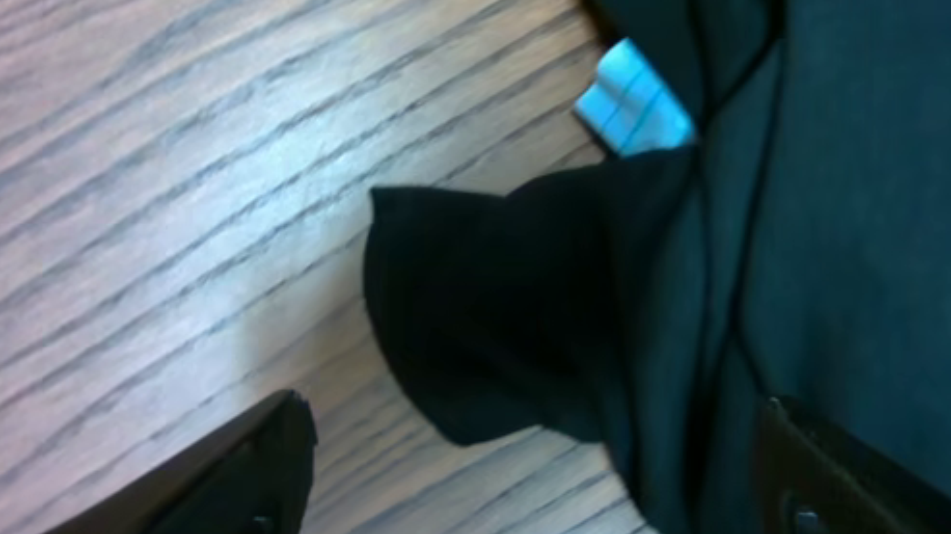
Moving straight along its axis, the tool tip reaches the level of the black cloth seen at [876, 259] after 5 centimeters.
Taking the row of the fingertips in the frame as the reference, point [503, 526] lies below it.
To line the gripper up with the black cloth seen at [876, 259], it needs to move 8 centimeters to the right.
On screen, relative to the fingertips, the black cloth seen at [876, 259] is higher.
